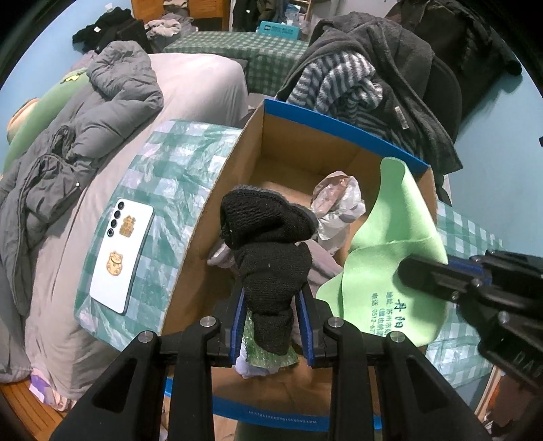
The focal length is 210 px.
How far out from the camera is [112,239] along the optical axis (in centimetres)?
24.0

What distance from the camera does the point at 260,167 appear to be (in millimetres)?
298

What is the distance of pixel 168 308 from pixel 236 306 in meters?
0.075

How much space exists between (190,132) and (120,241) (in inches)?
8.44

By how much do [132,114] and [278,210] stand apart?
0.752 metres

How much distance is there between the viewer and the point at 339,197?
20.6 cm

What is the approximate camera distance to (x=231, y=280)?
0.245 metres

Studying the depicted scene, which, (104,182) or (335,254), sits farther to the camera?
(104,182)

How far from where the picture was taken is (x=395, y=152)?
20.5cm

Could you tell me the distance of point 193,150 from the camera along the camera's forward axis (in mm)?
303

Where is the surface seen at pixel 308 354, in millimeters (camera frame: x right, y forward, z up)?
(14, 68, -48)

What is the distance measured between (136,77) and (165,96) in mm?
173

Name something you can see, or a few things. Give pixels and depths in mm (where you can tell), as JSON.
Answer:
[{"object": "green checked cloth", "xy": [170, 190], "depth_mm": 278}, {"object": "grey garment", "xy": [322, 268], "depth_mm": 192}, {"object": "open cardboard box", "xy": [305, 146], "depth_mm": 254}, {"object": "black sock", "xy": [268, 257], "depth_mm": 100}, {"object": "white phone", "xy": [120, 261], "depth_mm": 234}, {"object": "grey jacket", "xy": [85, 142]}]

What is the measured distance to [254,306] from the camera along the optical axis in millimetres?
97

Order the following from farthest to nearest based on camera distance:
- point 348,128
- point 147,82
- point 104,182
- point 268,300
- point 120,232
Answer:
point 147,82 → point 104,182 → point 120,232 → point 348,128 → point 268,300

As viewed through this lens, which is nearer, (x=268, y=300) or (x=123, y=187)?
(x=268, y=300)

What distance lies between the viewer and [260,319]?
0.320 ft

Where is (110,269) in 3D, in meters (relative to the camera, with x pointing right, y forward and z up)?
(-0.226, 0.227, -0.058)
